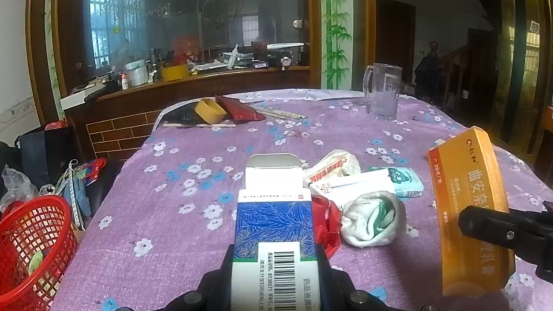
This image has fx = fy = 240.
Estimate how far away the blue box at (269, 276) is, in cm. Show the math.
Actual size: about 3.5 cm
Edges: (230, 276), (319, 276)
Size in pixels = 319 - 230 = 89 px
Distance = focal length * actual size / size in pixels = 240 * 3.5 / 89 = 9.4 cm
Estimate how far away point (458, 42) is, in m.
3.14
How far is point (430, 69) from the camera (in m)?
2.27
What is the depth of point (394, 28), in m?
3.41
